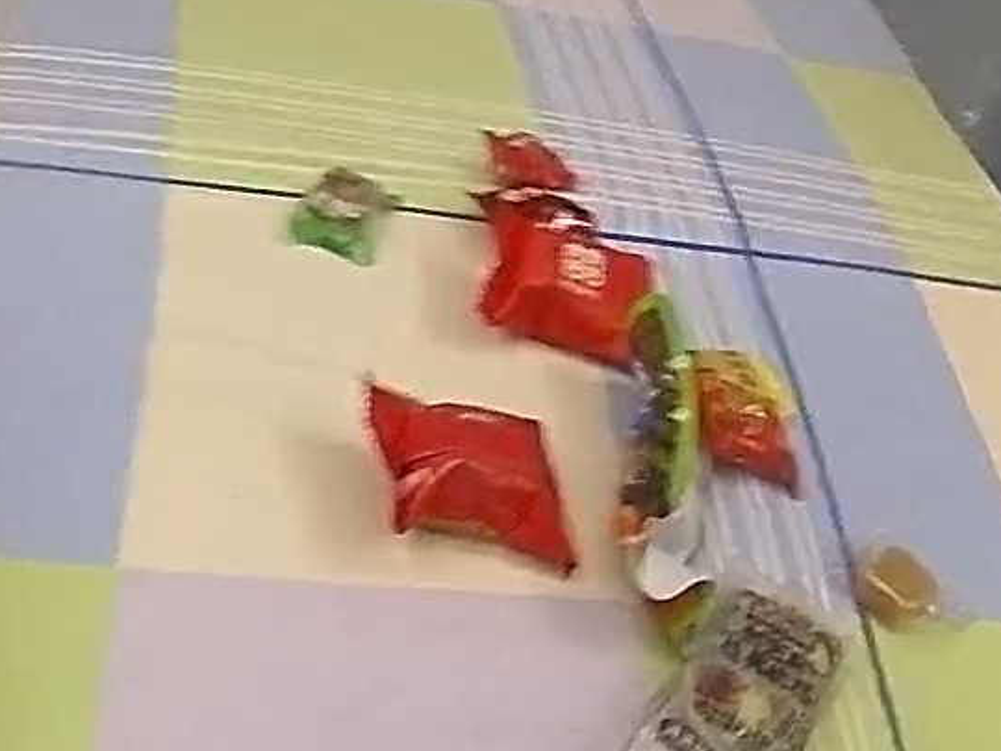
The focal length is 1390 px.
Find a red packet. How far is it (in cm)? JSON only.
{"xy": [471, 473], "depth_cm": 37.6}
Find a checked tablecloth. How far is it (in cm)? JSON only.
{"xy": [342, 724], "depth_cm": 34.2}
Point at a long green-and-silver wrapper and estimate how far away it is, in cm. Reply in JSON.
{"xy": [657, 445], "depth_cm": 39.7}
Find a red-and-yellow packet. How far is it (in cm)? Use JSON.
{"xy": [749, 412], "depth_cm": 42.8}
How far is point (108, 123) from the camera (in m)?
0.498
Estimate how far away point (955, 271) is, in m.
0.539
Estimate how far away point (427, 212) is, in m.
0.496
